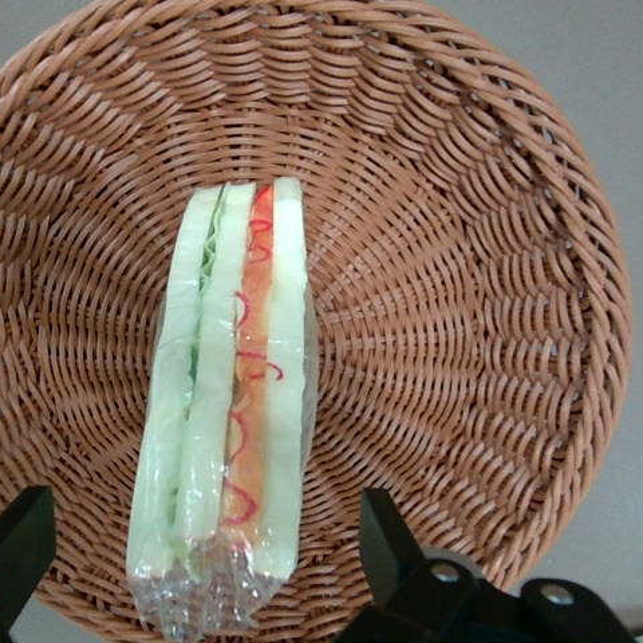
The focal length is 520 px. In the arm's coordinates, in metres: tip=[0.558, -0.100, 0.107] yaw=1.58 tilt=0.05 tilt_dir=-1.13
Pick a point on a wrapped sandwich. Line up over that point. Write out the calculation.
Wrapped sandwich: pixel (227, 415)
Spot straight below the gripper: (211, 494)
Error right in the picture ≈ 0.005 m
Error up in the picture ≈ 0.026 m
Picture right, in the arm's axes = (cos(yaw), sin(yaw)) = (cos(1.58), sin(1.58)) = (-0.009, 1.000)
Picture up, in the arm's axes = (-sin(yaw), cos(yaw)) = (-1.000, -0.009)
Move = error right * picture right + error up * picture up = 0.005 * (-0.009, 1.000) + 0.026 * (-1.000, -0.009) = (-0.026, 0.005) m
New position = tip + move = (0.558, -0.100) + (-0.026, 0.005) = (0.532, -0.095) m
Distance to move = sqrt((-0.026)^2 + 0.005^2) = 0.026 m
Lined up to begin with (within 0.02 m)? 0.026 >= 0.02, so no
